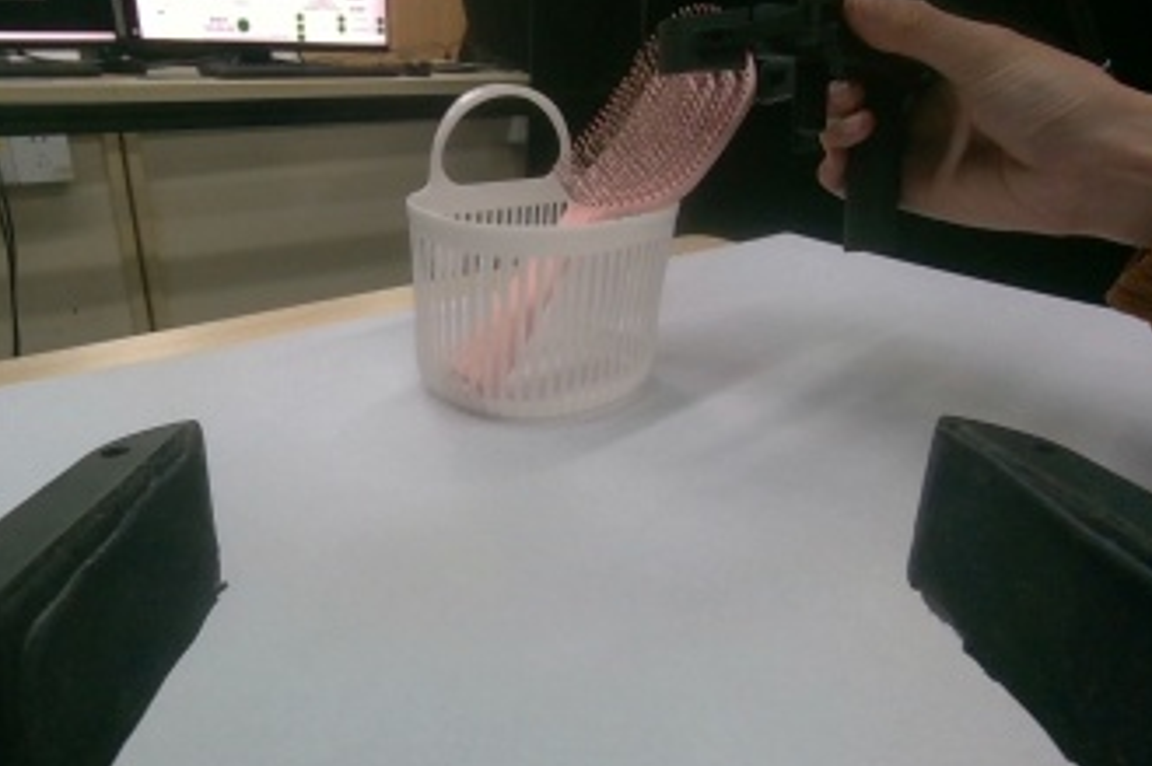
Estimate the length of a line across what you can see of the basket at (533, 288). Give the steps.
Actual span: about 11.6 cm
Edges: (414, 250), (667, 250)
Apparent span = 667 - 414 = 253 px
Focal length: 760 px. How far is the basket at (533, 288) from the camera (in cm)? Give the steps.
Depth = focal length * actual span / apparent span = 760 * 11.6 / 253 = 34.8 cm
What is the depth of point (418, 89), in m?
1.326
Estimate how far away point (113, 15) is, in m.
1.519
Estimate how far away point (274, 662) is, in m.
0.220
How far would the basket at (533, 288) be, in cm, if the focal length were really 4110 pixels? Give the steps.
Depth = focal length * actual span / apparent span = 4110 * 11.6 / 253 = 188.4 cm
